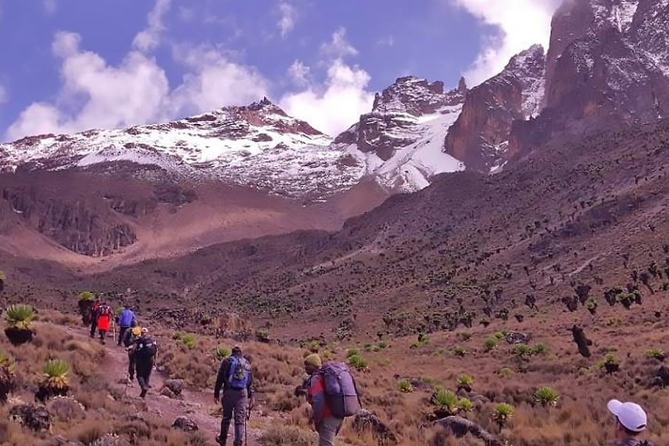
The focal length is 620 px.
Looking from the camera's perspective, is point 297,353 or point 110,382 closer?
point 110,382

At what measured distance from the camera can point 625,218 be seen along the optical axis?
61969 millimetres

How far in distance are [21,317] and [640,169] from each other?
71797mm

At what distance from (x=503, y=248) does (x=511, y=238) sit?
106 inches

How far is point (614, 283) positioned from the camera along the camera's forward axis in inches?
1882

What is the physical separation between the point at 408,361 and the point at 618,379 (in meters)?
12.2

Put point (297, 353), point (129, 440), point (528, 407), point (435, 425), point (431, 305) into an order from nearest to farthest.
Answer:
point (129, 440) < point (435, 425) < point (528, 407) < point (297, 353) < point (431, 305)

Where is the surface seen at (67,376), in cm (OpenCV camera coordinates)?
(-522, 301, 1231)

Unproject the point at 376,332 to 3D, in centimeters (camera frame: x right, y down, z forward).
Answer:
(355, 932, 5287)

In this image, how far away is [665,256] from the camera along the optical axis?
1917 inches

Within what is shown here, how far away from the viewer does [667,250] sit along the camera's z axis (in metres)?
49.7

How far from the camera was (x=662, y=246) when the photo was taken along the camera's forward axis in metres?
51.0

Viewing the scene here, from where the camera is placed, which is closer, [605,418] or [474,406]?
[605,418]

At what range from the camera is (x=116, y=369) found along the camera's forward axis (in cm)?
1708

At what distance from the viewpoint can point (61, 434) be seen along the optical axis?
8.57m

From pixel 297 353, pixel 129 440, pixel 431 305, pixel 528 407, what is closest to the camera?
pixel 129 440

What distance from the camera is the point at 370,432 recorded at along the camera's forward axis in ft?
41.7

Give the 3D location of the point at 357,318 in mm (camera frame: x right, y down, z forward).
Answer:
(2244, 9303, 60582)

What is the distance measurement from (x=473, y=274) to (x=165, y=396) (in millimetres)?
53862

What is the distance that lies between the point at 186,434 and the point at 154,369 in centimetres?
1000

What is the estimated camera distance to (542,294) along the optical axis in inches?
2067

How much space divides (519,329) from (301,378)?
21952 mm

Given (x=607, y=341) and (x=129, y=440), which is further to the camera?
(x=607, y=341)
